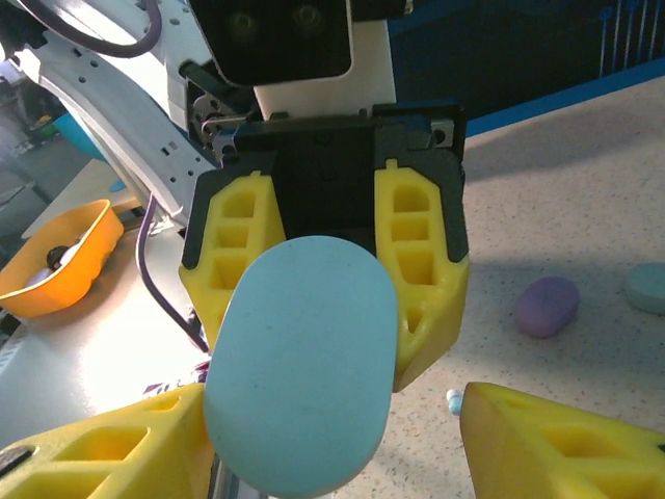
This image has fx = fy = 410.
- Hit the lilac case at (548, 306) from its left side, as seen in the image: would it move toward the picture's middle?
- No.
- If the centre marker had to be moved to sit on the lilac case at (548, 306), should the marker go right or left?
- Right.
